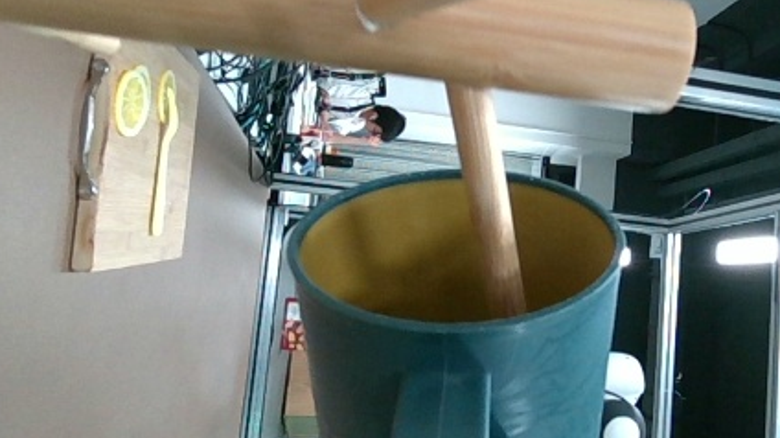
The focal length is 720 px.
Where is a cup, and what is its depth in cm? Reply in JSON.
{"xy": [436, 383], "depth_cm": 13.4}
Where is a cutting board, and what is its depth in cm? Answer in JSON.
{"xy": [109, 240], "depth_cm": 63.2}
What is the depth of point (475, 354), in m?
0.135
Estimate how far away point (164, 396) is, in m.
0.988
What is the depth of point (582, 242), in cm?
19.1
